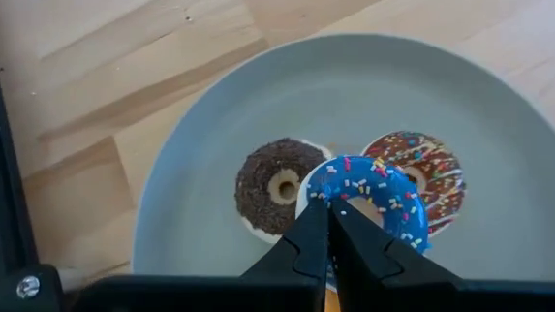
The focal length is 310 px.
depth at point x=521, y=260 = 13.6 centimetres.
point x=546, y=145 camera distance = 13.6 centimetres.
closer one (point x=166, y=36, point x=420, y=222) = Point x=420, y=222.
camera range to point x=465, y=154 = 15.0 centimetres.
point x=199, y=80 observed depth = 18.5 centimetres.
